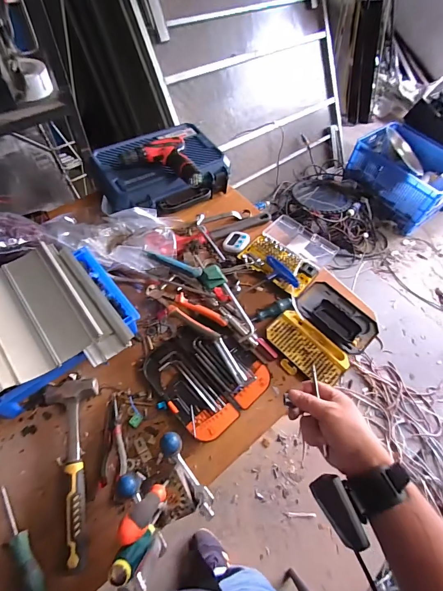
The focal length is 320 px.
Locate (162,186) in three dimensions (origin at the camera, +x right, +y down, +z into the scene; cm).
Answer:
(-15.5, -28.5, 82.5)

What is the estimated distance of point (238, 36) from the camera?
1499mm

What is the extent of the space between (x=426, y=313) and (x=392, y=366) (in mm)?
371

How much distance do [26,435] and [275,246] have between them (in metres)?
0.676

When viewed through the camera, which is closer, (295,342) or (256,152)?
(295,342)

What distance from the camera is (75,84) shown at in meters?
1.615

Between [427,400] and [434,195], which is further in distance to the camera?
[434,195]

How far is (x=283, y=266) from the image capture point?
2.573 ft

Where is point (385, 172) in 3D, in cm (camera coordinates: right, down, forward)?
(92.5, -69.0, 178.0)

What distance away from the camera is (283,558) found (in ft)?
3.355

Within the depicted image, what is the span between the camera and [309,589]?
970 millimetres

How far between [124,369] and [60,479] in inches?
8.59

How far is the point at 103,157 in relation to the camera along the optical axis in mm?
856

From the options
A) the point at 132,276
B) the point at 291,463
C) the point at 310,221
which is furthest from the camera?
the point at 310,221

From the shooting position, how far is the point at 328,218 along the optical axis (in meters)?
1.706

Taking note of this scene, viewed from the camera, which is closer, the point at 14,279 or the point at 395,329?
the point at 14,279

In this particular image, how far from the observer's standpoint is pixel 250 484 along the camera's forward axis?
1.131 meters

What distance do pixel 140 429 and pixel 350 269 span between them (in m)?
1.469

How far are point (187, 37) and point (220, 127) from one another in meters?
0.378

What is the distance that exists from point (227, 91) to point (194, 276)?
4.173ft

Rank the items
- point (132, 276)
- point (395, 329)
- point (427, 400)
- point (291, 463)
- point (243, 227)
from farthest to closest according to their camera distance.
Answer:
point (395, 329)
point (427, 400)
point (291, 463)
point (243, 227)
point (132, 276)

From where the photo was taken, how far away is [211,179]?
0.868m

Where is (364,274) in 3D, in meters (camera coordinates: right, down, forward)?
(0.759, -0.112, 1.673)
